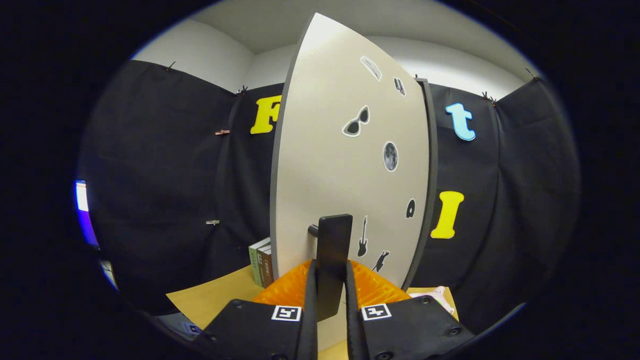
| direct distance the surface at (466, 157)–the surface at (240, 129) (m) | 1.437 |
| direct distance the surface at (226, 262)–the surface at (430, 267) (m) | 1.404 |
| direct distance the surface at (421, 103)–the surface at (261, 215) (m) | 1.048 |
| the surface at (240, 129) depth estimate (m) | 1.086 |
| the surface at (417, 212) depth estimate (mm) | 309 |
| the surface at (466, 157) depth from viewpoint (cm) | 69.4 |
